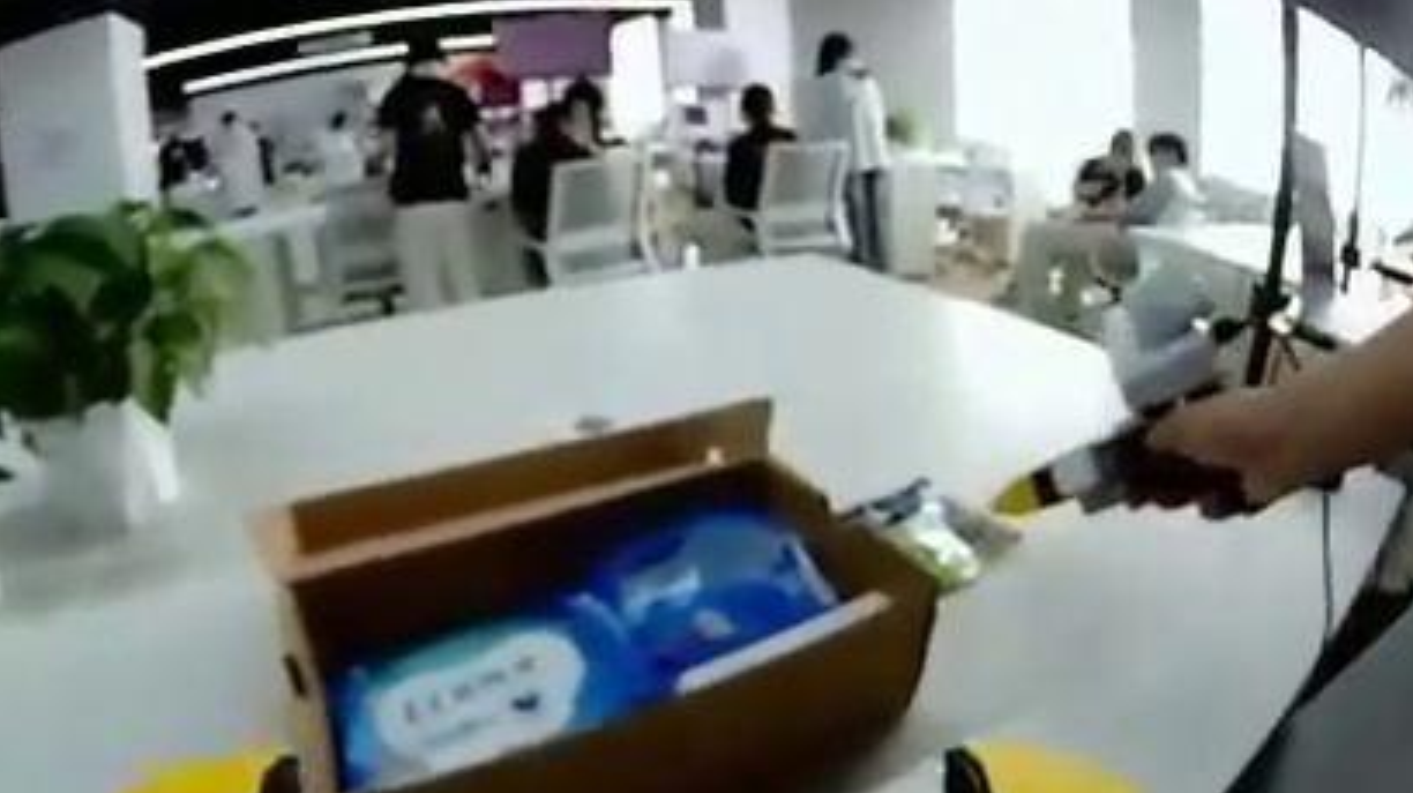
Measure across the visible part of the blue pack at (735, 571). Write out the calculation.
Physical span ~ 10.9 cm
Endpoints: (623, 624), (802, 540)
Span in the image = sqrt((802 - 623)**2 + (624 - 540)**2) = 198 px
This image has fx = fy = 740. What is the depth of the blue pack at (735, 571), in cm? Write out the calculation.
Distance = focal length * physical span / span in the image = 740 * 10.9 / 198 = 40.7 cm
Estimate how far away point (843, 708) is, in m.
0.322
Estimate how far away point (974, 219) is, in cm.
436.8
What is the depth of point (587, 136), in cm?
310.8
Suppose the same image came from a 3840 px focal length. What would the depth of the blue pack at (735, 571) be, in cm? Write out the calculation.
Distance = focal length * physical span / span in the image = 3840 * 10.9 / 198 = 211.4 cm
